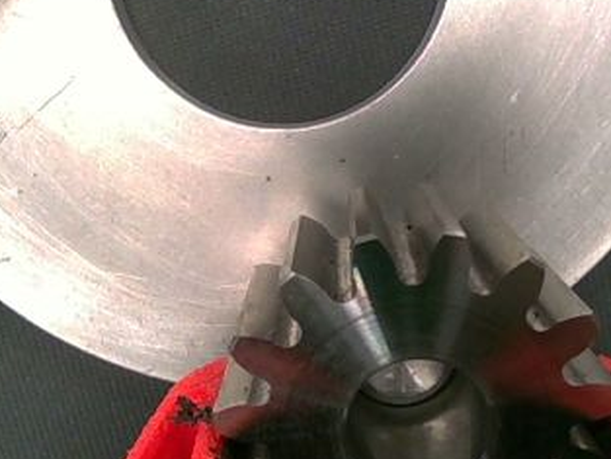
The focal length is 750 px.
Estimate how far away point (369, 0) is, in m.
0.119
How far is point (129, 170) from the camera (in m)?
0.116
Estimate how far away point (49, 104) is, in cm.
11.4
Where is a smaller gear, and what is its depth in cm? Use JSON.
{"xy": [414, 385], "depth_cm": 8.3}
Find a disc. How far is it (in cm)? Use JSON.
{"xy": [106, 204], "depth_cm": 11.7}
